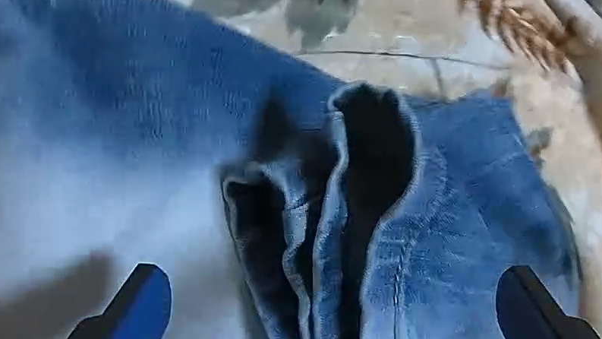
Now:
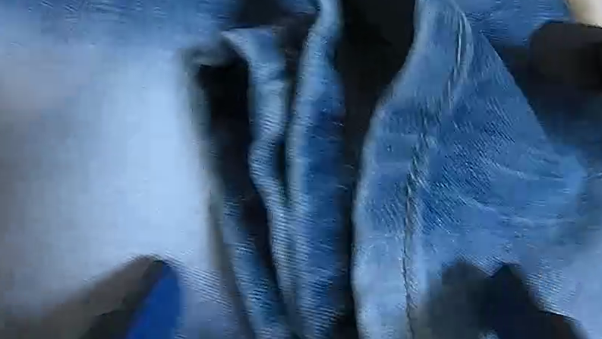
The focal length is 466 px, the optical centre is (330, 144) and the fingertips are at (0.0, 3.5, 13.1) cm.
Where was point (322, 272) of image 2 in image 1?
[332, 337]
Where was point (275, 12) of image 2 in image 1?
[288, 132]
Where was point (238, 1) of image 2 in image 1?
[259, 123]
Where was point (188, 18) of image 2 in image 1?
[221, 142]
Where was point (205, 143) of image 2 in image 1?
[236, 240]
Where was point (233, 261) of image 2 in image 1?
[266, 330]
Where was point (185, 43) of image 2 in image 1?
[219, 163]
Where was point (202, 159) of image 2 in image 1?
[235, 253]
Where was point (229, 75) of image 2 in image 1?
[259, 194]
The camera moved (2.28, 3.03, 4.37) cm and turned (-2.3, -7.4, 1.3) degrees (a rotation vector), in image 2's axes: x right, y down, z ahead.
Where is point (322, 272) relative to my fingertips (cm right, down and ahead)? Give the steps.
Match in image 1: (332, 337)
Lens distortion: small
Without the rotation = (332, 337) rotated by (2.3, 7.4, -1.3) degrees = (396, 316)
Shift in x = 396 - 322 = 74 px
Pixels from centre = 396 - 330 = 66 px
Depth = (focal length · move right - pixels from centre · move ahead) / shift = (466 · 2.28 - 66 · 4.37) / 74 = (1062.48 - 288.42) / 74 = 774.06 / 74 = 10.5 cm
Right of the camera = (x - centre x) · depth / focal length = (322 - 330) · 10.5 / 466 = -0.2 cm
Down from the camera = (y - centre y) · depth / focal length = (272 - 144) · 10.5 / 466 = 2.9 cm
From the fingertips = (right, down, depth) - fingertips = (-0.2, 2.9, 10.5) - (0.0, 3.5, 13.1) = (-0.2, -0.6, -2.6) cm
Between the fingers? maybe
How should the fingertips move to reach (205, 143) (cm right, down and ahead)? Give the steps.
Match in image 1: (236, 240)
Lens distortion: small
Without the rotation = (236, 240) rotated by (2.3, 7.4, -1.3) degrees = (300, 221)
Shift in x = 300 - 205 = 95 px
Pixels from centre = 300 - 330 = -30 px
Depth = (focal length · move right - pixels from centre · move ahead) / shift = (466 · 2.28 - (-30) · 4.37) / 95 = (1062.48 - (-131.1)) / 95 = 1193.58 / 95 = 12.6 cm
Right of the camera = (x - centre x) · depth / focal length = (205 - 330) · 12.6 / 466 = -3.4 cm
Down from the camera = (y - centre y) · depth / focal length = (143 - 144) · 12.6 / 466 = 0.0 cm
From the fingertips = (right, down, depth) - fingertips = (-3.4, 0.0, 12.6) - (0.0, 3.5, 13.1) = (-3.4, -3.5, -0.5) cm
Between the fingers? no
